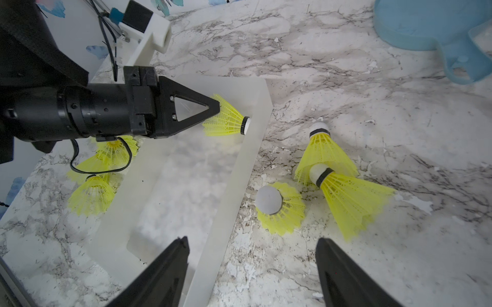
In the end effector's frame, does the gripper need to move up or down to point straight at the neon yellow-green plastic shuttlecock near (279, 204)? Down.
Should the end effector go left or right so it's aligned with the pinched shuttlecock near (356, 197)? Right.
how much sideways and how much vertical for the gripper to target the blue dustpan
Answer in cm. 24.5 centimetres right / 13.2 centimetres up.
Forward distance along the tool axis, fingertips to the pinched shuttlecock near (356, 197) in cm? 7.1 centimetres.
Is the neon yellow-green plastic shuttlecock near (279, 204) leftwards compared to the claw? No.
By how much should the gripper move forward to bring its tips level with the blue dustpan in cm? 24.0 centimetres.
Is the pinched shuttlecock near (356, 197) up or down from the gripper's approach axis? Down.
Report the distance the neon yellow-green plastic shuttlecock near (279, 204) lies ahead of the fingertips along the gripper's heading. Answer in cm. 6.4 centimetres.
